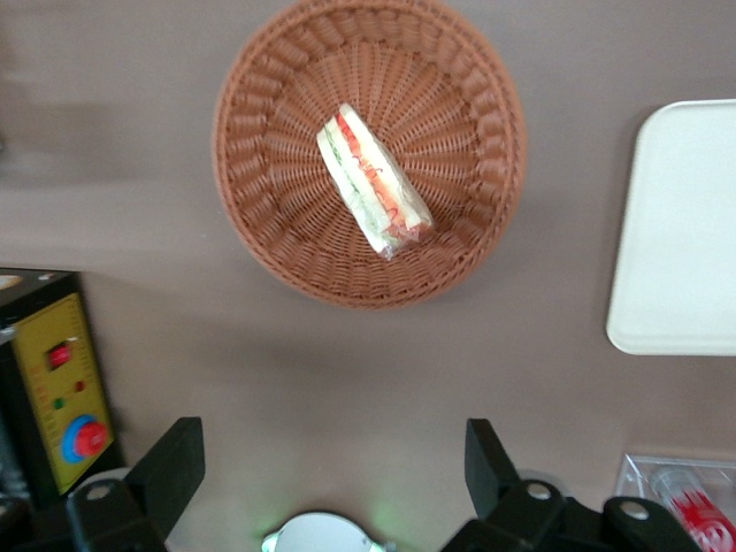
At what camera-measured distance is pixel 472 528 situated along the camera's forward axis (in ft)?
0.280

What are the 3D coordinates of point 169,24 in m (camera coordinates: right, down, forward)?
(-0.200, -0.256, 0.441)

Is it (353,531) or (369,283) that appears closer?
(369,283)

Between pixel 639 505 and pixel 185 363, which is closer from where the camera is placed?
pixel 639 505

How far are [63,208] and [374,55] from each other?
1.322 ft

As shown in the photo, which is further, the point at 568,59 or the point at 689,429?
the point at 689,429

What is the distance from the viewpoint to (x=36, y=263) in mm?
557

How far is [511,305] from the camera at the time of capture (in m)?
0.509

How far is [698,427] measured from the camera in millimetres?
539

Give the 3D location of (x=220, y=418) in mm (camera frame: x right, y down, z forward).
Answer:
(-209, 188, 615)

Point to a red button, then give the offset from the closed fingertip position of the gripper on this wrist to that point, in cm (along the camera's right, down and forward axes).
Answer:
(91, 438), offset (-34.5, 14.8, 40.2)

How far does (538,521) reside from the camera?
9.3 cm

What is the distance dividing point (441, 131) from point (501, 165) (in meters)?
0.070

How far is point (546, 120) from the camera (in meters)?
0.435

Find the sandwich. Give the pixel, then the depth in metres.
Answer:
(375,183), 0.381 metres

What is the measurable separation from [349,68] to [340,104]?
0.033 metres

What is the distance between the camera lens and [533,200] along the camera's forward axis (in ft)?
1.523

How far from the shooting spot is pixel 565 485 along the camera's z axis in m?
0.592

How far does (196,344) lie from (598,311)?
0.491 meters
